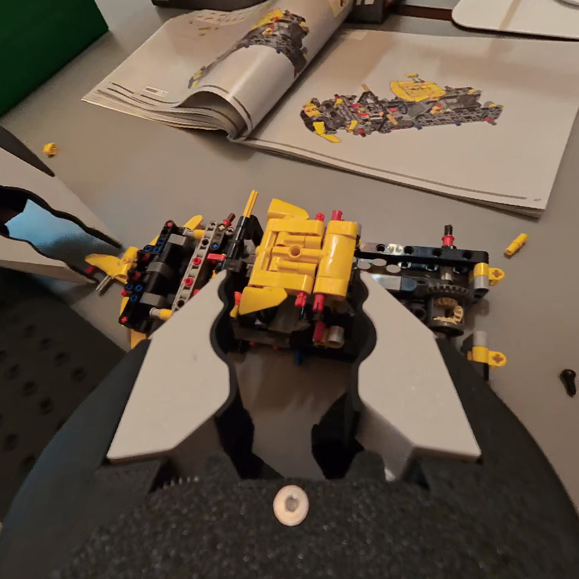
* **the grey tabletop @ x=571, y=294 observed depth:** 7 inches.
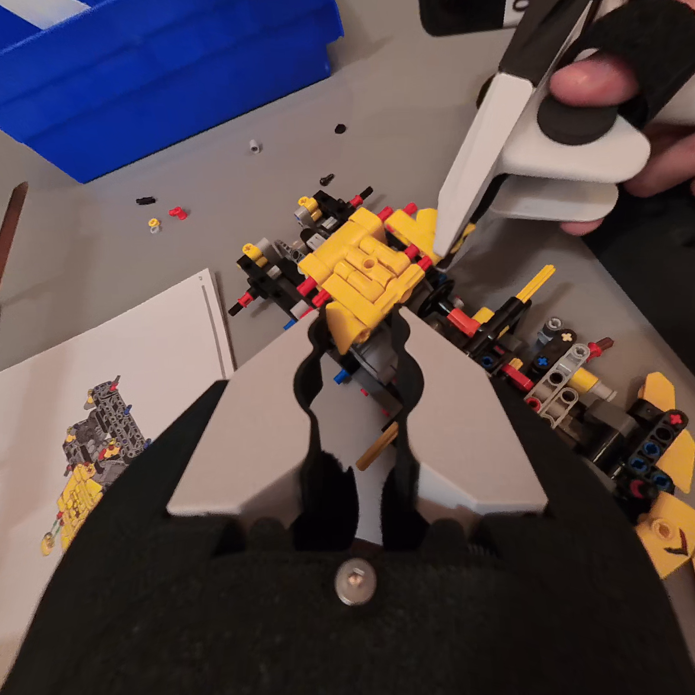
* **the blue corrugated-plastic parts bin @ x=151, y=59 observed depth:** 11 inches.
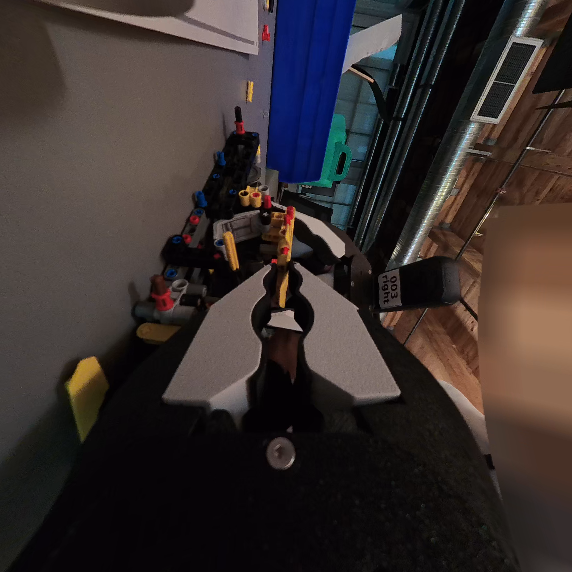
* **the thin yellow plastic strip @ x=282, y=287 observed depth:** 6 inches.
